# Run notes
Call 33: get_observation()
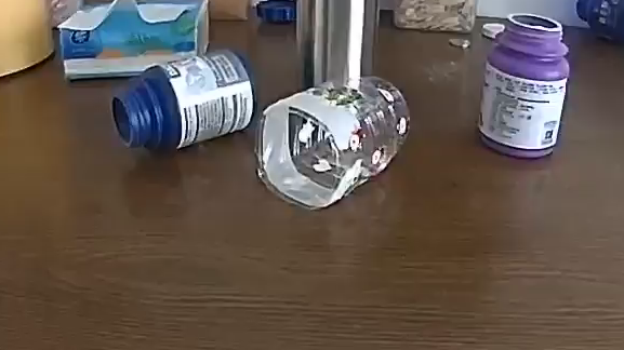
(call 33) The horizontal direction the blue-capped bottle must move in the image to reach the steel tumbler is right.
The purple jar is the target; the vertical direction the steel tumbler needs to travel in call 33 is down.
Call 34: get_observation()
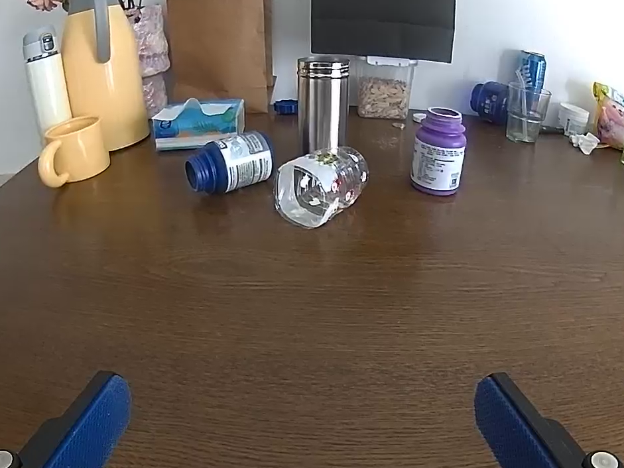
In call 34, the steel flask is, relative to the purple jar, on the left.
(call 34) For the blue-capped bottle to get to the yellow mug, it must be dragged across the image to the left.
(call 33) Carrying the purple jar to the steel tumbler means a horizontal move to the left in the frame.
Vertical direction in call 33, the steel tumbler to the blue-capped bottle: down.
